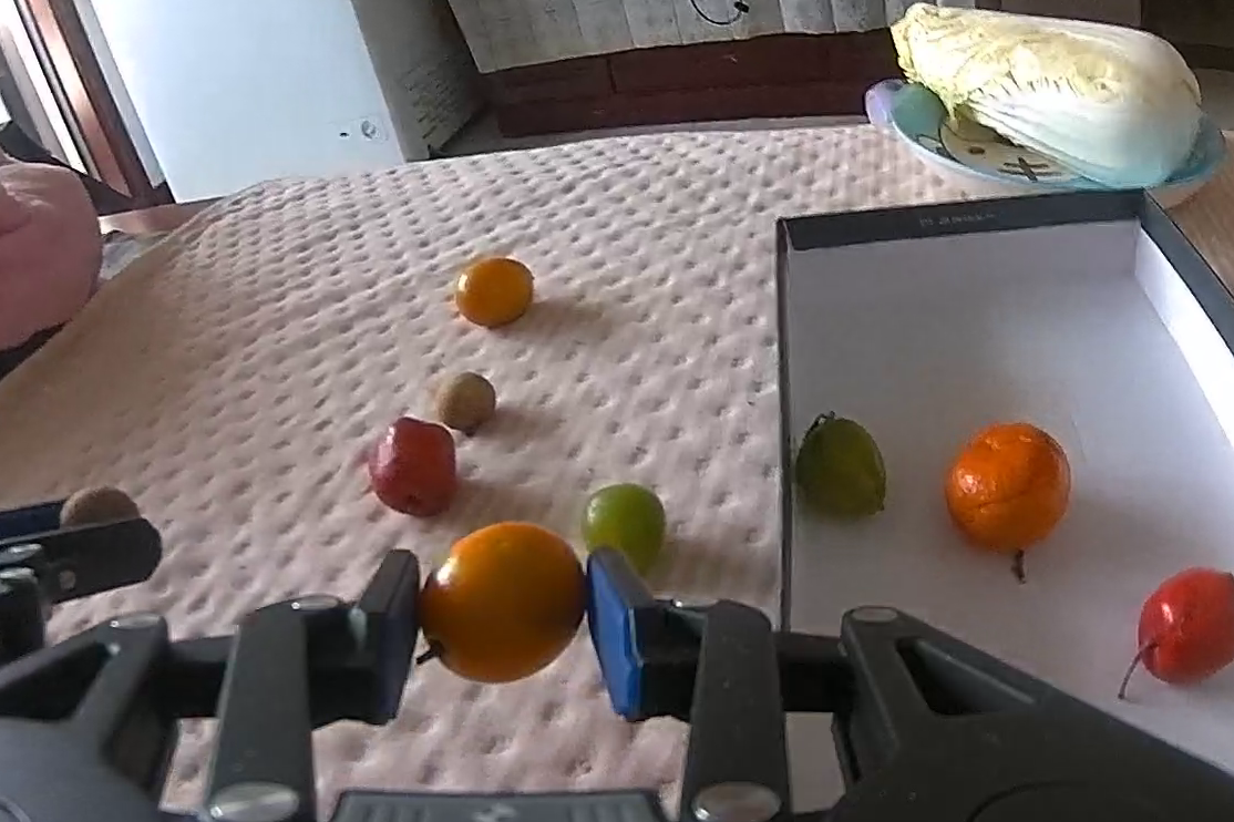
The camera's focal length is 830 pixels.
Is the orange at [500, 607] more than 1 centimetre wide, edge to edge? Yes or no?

yes

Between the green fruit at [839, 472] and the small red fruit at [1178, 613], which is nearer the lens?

the small red fruit

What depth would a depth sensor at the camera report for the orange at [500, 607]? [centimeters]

13.3 centimetres

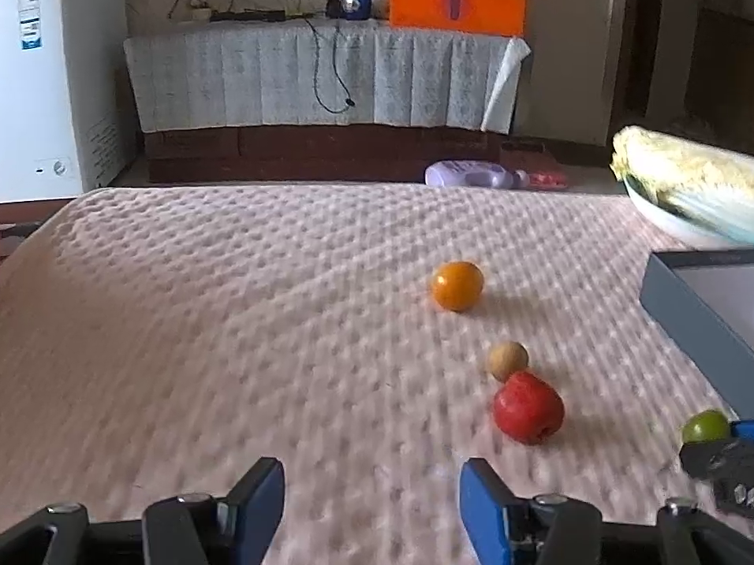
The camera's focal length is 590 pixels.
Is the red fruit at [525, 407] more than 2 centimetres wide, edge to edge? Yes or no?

yes

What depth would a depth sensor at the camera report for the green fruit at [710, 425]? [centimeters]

26.2 centimetres

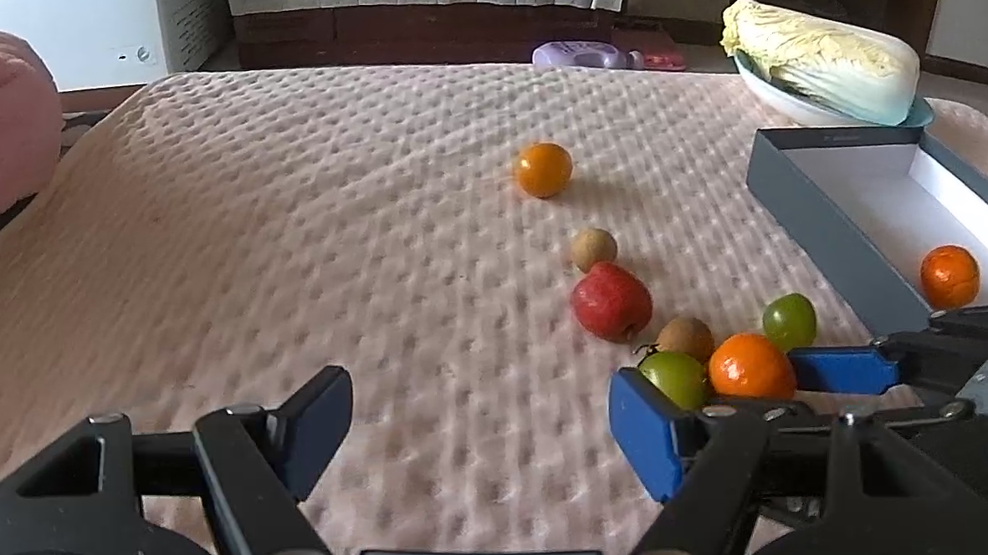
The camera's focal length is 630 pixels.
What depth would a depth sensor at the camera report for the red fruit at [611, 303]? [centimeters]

26.9 centimetres

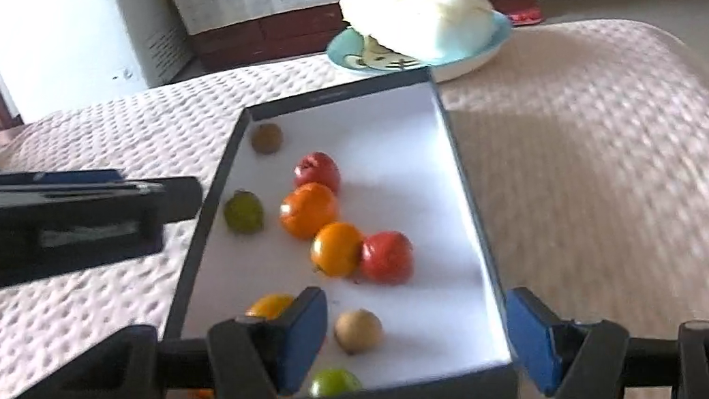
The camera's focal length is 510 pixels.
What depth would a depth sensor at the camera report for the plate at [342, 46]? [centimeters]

56.5 centimetres

